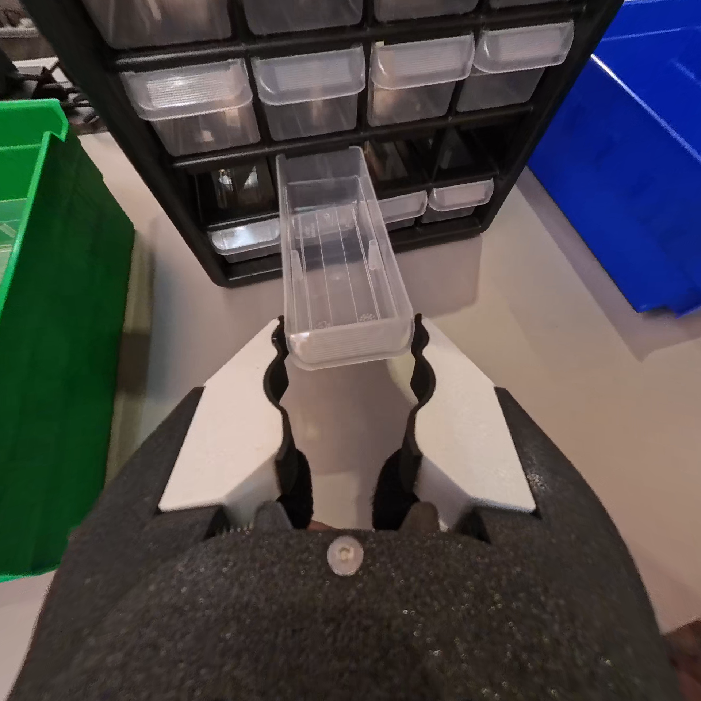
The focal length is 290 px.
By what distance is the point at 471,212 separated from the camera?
27.8 cm

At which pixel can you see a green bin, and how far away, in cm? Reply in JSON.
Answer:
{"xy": [57, 303], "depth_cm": 18.1}

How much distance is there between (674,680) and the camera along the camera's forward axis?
0.135 feet

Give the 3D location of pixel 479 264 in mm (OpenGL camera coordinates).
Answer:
(126, 84, -287)

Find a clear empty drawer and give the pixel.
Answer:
[341, 288]

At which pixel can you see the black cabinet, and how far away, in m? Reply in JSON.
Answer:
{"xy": [152, 159], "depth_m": 0.155}

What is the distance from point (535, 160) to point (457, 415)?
381mm

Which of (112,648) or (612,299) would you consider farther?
(612,299)

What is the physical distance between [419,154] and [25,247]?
26.7 cm

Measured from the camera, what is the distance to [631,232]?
252 millimetres

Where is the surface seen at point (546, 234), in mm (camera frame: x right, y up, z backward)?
(202, 120, -303)

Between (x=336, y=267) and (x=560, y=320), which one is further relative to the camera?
(x=560, y=320)

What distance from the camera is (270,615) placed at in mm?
43

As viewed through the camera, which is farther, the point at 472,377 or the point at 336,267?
the point at 336,267

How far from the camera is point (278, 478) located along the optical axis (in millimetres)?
71

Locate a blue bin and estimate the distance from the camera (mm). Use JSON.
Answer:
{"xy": [625, 190], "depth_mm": 246}

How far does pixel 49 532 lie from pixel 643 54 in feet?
2.183

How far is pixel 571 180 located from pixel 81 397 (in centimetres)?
45.5

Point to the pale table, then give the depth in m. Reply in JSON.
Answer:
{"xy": [555, 387], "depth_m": 0.241}

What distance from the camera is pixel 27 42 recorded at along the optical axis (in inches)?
62.04

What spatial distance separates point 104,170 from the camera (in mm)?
324

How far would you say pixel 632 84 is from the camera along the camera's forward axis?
0.348 m
